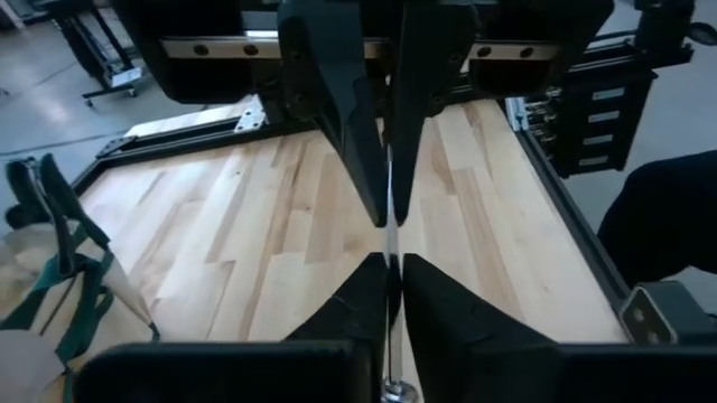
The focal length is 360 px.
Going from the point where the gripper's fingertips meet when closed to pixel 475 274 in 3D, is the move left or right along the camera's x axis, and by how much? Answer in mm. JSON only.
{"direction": "right", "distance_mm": 100}

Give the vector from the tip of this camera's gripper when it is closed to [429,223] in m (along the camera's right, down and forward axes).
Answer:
(0.067, 0.001, 0.304)

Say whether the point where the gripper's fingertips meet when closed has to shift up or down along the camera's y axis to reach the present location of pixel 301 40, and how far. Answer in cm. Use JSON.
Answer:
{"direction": "up", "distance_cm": 8.5}

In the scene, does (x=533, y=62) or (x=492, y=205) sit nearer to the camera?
(x=533, y=62)

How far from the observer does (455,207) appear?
0.424 m

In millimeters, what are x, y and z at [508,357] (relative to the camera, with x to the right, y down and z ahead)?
(18, 19, 45)

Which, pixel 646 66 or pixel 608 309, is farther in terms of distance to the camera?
pixel 646 66

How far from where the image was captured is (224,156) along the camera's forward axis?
63.8 cm

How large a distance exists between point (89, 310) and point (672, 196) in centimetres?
97.9

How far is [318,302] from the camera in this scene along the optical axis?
0.364m

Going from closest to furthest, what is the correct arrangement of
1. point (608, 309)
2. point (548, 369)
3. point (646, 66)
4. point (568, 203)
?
point (548, 369) → point (608, 309) → point (568, 203) → point (646, 66)

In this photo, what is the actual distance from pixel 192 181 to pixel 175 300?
253 mm

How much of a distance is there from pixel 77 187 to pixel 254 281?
0.468 meters

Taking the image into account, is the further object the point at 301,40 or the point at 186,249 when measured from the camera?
the point at 186,249

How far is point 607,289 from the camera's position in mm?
310

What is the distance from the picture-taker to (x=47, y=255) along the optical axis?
1.009 feet

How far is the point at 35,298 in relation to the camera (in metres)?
0.243

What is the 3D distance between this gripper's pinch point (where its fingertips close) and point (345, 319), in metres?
0.045

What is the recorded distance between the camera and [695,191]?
2.339 feet

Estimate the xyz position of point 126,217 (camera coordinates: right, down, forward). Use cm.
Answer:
(-36.4, 1.9, 55.7)

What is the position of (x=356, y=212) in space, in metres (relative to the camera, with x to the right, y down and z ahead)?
(-0.006, 0.009, 0.454)

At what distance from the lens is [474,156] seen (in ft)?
1.603

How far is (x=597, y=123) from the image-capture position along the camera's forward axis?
0.621 metres

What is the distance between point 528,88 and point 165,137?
725 mm

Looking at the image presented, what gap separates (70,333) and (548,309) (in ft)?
1.200

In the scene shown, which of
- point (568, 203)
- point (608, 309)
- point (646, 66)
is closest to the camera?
point (608, 309)

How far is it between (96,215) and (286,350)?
68.8 centimetres
